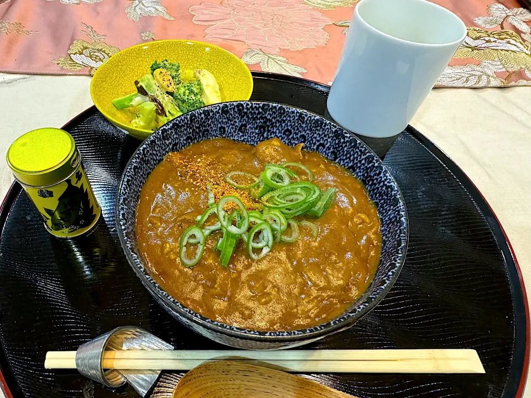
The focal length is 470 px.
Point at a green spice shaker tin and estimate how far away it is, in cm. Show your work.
Position in the image: (55, 181)
Opposite edges: (29, 132), (83, 232)
Size in pixels = √((83 - 29)² + (232 - 132)²) = 114 px
True size ≈ 6.3 cm
Distance from the camera = focal length × true size / size in pixels = 470 × 6.3 / 114 = 26.0 cm
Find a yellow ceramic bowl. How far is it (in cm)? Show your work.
Position in the image: (160, 51)
Opposite edges: (90, 87), (243, 62)
Size in pixels = √((243 - 90)² + (87 - 62)²) = 155 px
True size ≈ 12.7 cm
Distance from the camera = focal length × true size / size in pixels = 470 × 12.7 / 155 = 38.5 cm
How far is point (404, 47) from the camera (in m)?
0.269
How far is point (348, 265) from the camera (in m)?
0.254
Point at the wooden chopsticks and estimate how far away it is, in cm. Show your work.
Position in the image: (296, 359)
Opposite edges: (47, 359), (482, 366)
Size in pixels = √((482 - 47)² + (366 - 359)²) = 435 px
True size ≈ 22.1 cm
Distance from the camera = focal length × true size / size in pixels = 470 × 22.1 / 435 = 23.9 cm
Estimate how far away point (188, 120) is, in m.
0.291
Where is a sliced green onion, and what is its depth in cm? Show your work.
Position in the image: (293, 198)
Opposite edges: (263, 203), (320, 194)
Size in pixels = √((320 - 263)² + (203 - 194)²) = 58 px
True size ≈ 3.3 cm
Distance from the camera = focal length × true size / size in pixels = 470 × 3.3 / 58 = 26.7 cm
